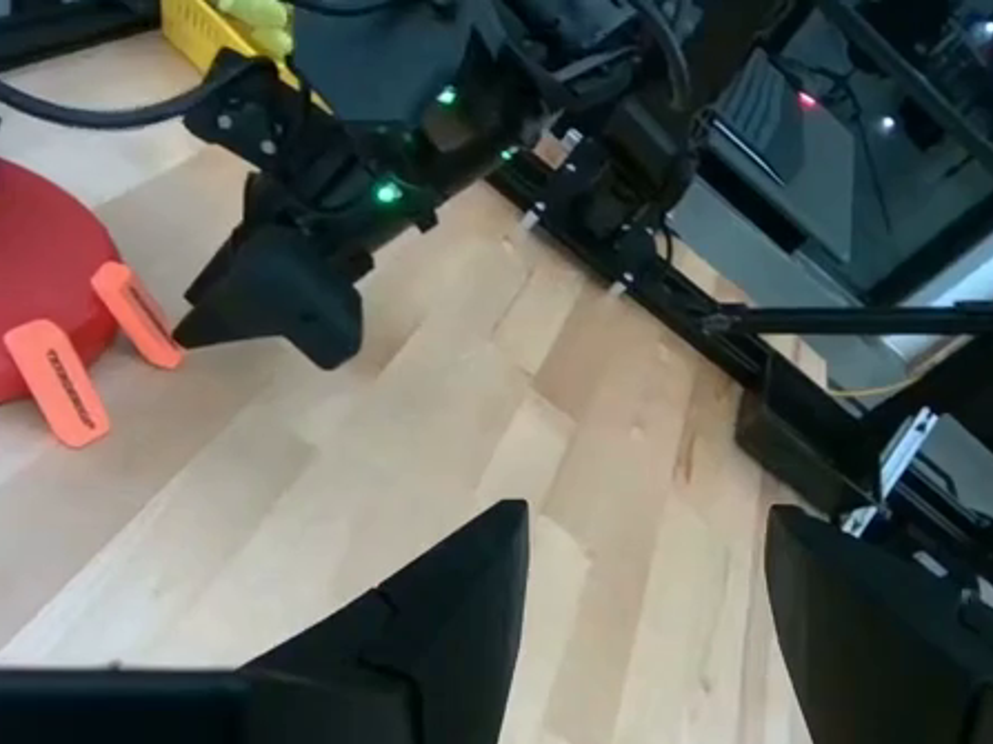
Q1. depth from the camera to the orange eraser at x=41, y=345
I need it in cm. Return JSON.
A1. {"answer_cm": 32.1}

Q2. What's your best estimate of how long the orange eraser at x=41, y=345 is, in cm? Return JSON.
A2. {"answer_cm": 6.0}

